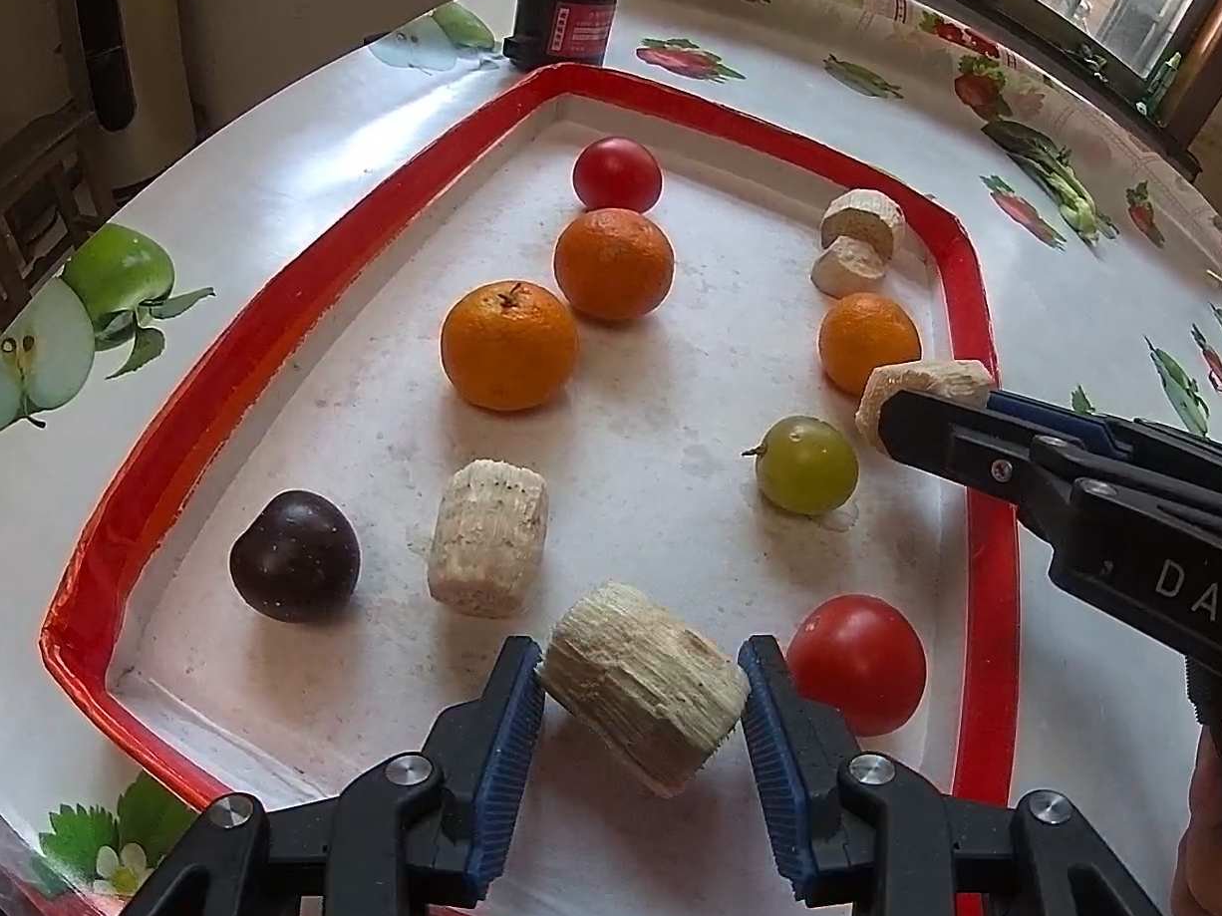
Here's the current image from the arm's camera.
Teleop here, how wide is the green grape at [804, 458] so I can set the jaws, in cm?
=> Around 2.8 centimetres
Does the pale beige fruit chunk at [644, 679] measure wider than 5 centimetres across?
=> Nope
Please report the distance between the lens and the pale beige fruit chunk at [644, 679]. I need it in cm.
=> Around 10.4 centimetres
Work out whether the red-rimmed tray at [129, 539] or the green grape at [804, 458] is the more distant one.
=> The green grape
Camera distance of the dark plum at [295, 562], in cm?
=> Around 10.7 centimetres
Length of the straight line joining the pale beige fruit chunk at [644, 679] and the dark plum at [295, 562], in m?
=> Around 0.071 metres
